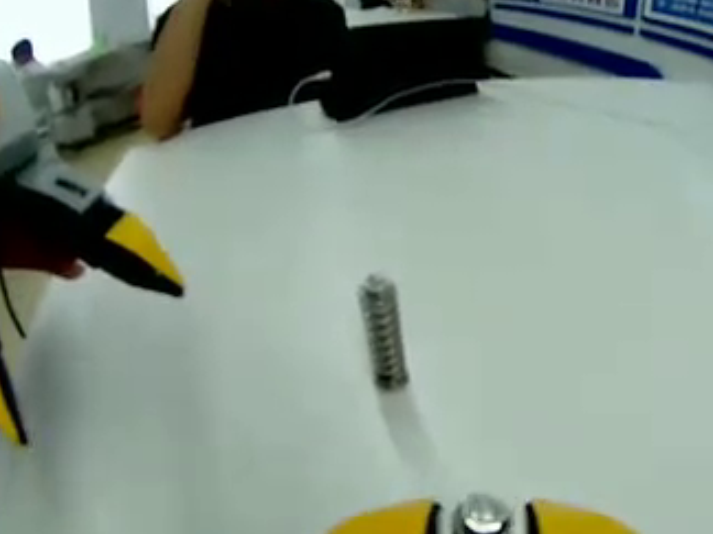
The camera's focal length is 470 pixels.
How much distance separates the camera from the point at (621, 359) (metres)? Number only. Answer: 0.197
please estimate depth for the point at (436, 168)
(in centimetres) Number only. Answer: 41.1
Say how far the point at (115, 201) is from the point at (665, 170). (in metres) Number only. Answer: 0.577
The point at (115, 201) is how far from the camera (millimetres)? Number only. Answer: 460
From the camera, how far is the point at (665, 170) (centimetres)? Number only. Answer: 37.7
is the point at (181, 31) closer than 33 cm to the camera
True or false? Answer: False.
